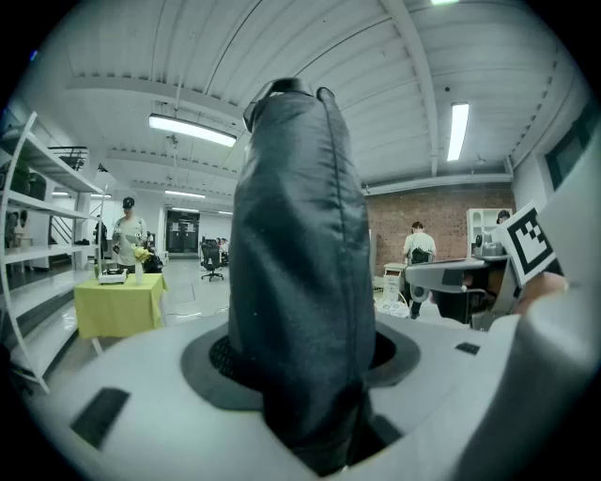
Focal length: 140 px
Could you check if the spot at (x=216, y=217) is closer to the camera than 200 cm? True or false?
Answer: False.
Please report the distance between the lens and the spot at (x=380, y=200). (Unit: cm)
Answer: 330.9 cm.
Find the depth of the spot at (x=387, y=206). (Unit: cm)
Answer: 320.4 cm.
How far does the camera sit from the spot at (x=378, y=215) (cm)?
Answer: 335.7 cm.
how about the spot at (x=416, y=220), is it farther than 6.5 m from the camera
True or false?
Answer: False.
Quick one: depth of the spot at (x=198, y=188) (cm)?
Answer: 376.2 cm.
